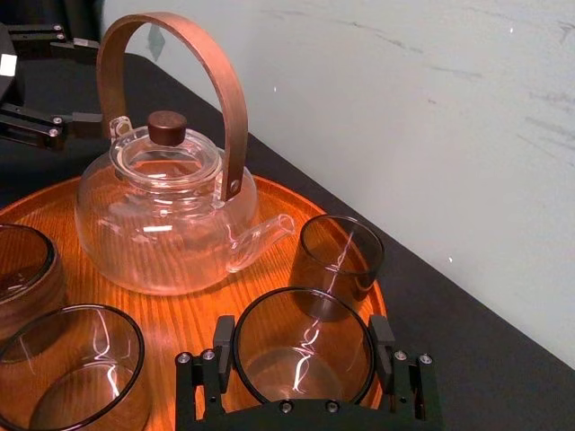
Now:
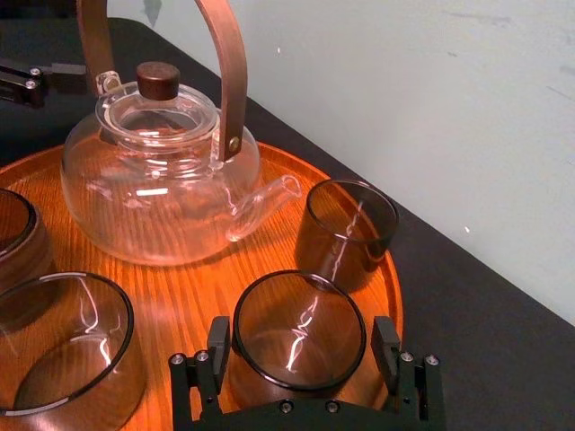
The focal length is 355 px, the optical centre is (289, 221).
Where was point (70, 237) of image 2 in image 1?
[79, 267]
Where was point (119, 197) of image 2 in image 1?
[128, 233]
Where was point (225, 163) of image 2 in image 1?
[226, 202]
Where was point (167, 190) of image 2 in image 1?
[172, 227]
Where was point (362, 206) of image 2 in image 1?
[352, 238]
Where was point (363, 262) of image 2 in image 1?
[353, 291]
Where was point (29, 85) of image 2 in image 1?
[52, 133]
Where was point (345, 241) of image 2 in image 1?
[336, 272]
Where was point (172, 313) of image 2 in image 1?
[174, 340]
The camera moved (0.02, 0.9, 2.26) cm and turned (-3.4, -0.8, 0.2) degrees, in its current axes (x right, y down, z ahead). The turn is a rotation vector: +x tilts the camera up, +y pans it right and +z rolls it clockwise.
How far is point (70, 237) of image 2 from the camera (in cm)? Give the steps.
Same point in image 1: (79, 267)
Lens distortion: small
Corrected for the turn = (79, 267) rotated by (3.4, 0.8, -0.2) degrees = (87, 246)
Shift in x = 87 - 70 = 17 px
Pixels from centre = 87 - 289 = -202 px
Depth = (focal length * move right - pixels from centre * move ahead) / shift = (355 * 0.02 - (-202) * 2.26) / 17 = (7.1 - (-456.52)) / 17 = 463.62 / 17 = 27.3 cm
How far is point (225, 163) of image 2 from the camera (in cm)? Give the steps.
Same point in image 1: (226, 202)
Lens distortion: small
Corrected for the turn = (226, 202) rotated by (3.4, 0.8, -0.2) degrees = (231, 181)
Shift in y = 181 - 163 = 18 px
Pixels from centre = 181 - 221 = -40 px
Depth = (focal length * move down - pixels from centre * move ahead) / shift = (355 * 0.9 - (-40) * 2.26) / 18 = (319.5 - (-90.4)) / 18 = 409.9 / 18 = 22.8 cm
